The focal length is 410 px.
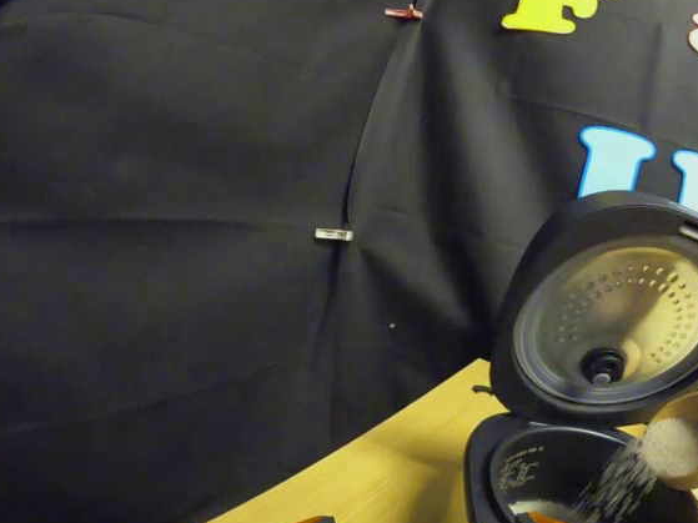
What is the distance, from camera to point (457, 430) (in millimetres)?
570

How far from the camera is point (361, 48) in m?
0.874

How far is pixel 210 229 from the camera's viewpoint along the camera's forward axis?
0.742 metres

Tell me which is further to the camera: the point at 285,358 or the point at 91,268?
the point at 285,358

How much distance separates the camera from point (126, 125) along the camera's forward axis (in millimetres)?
554

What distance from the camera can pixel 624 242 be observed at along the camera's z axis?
242 mm

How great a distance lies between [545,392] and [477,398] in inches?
15.65

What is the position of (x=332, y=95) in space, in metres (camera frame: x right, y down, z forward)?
(-0.056, -0.446, 0.869)

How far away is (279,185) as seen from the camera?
84.2cm

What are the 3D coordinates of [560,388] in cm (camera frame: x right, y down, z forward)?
(20.4, 13.6, 33.0)

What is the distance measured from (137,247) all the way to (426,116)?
2.451 ft

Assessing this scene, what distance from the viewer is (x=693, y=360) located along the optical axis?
0.880 ft

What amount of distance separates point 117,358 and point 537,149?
38.85 inches

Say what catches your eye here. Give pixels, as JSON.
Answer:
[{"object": "wooden spoon", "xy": [694, 439]}]

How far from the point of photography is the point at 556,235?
0.256 meters

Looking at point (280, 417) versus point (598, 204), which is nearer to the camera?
point (598, 204)

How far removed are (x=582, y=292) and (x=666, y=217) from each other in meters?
0.103

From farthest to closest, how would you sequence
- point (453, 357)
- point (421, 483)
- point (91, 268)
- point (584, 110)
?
point (453, 357) > point (584, 110) > point (91, 268) > point (421, 483)
